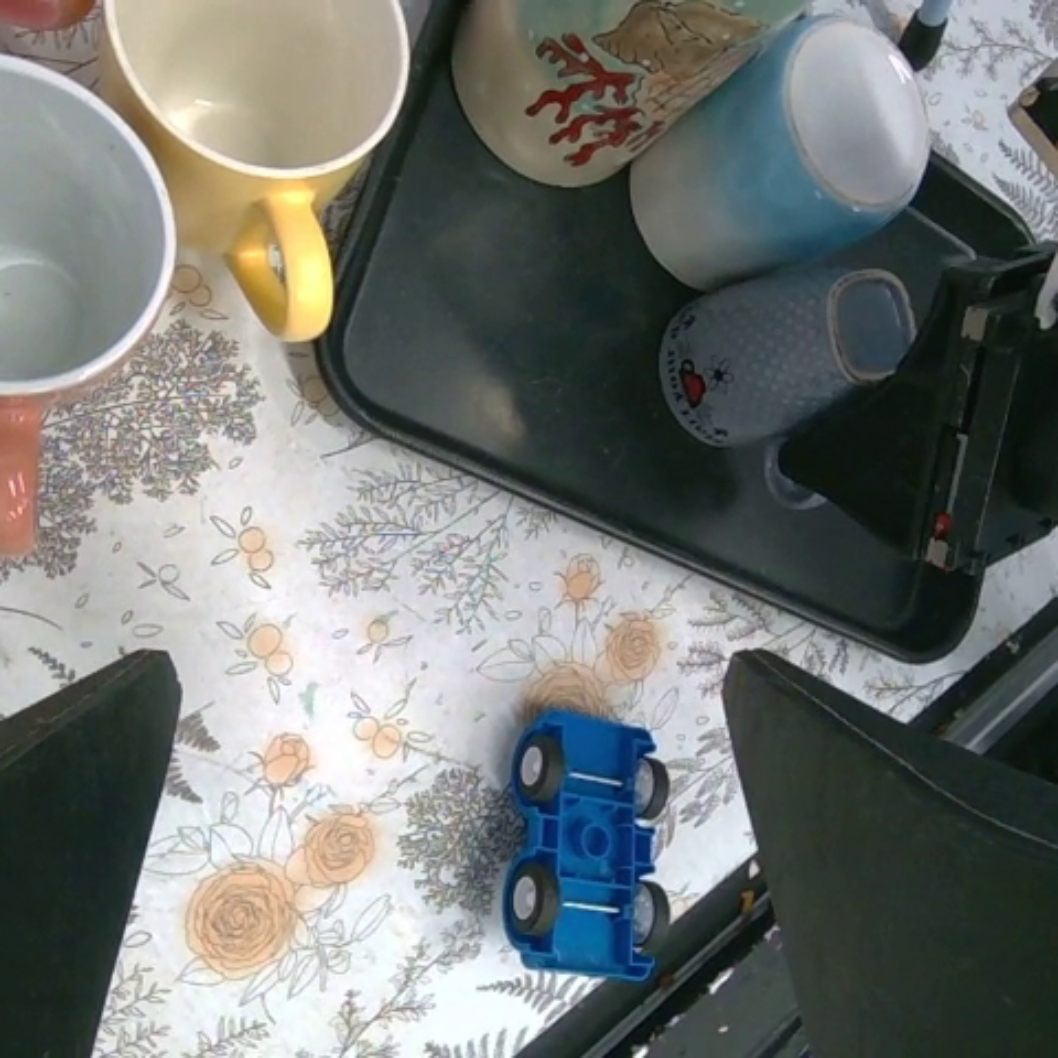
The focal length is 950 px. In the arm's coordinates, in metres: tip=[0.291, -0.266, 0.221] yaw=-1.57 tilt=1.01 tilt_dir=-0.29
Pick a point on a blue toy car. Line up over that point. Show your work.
Blue toy car: at (585, 904)
Going straight down, the gripper lands at: (223, 628)
Offset right in the picture ≈ 0.129 m
Offset up in the picture ≈ -0.103 m
Picture right, in the arm's axes = (cos(yaw), sin(yaw)) = (cos(-1.57), sin(-1.57)) = (0.001, -1.000)
Picture up, in the arm's axes = (-sin(yaw), cos(yaw)) = (1.000, 0.001)
Move = offset right · picture right + offset up · picture up = 0.129 · (0.001, -1.000) + (-0.103) · (1.000, 0.001) = (-0.103, -0.129) m
Goal = tip + move = (0.291, -0.266) + (-0.103, -0.129) = (0.188, -0.395) m
Length of the move = √((-0.103)² + (-0.129)²) = 0.165 m
Lined up to begin with (within 0.02 m)? 0.165 ≥ 0.02, so no
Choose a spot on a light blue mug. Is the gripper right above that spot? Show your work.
Light blue mug: at (779, 175)
Going straight down, the gripper lands at: (223, 628)
Offset right in the picture ≈ 0.178 m
Offset up in the picture ≈ 0.163 m
Picture right, in the arm's axes = (cos(yaw), sin(yaw)) = (cos(-1.57), sin(-1.57)) = (0.001, -1.000)
Picture up, in the arm's axes = (-sin(yaw), cos(yaw)) = (1.000, 0.001)
Move = offset right · picture right + offset up · picture up = 0.178 · (0.001, -1.000) + 0.163 · (1.000, 0.001) = (0.163, -0.178) m
Goal = tip + move = (0.291, -0.266) + (0.163, -0.178) = (0.454, -0.444) m
Length of the move = √(0.163² + (-0.178)²) = 0.241 m
Lined up (within 0.02 m)? 0.241 ≥ 0.02, so no
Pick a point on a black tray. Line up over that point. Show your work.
Black tray: at (508, 298)
Going straight down, the gripper lands at: (223, 628)
Offset right in the picture ≈ 0.111 m
Offset up in the picture ≈ 0.134 m
Picture right, in the arm's axes = (cos(yaw), sin(yaw)) = (cos(-1.57), sin(-1.57)) = (0.001, -1.000)
Picture up, in the arm's axes = (-sin(yaw), cos(yaw)) = (1.000, 0.001)
Move = offset right · picture right + offset up · picture up = 0.111 · (0.001, -1.000) + 0.134 · (1.000, 0.001) = (0.134, -0.111) m
Goal = tip + move = (0.291, -0.266) + (0.134, -0.111) = (0.425, -0.377) m
Length of the move = √(0.134² + (-0.111)²) = 0.174 m
Lined up to begin with (within 0.02 m)? 0.174 ≥ 0.02, so no
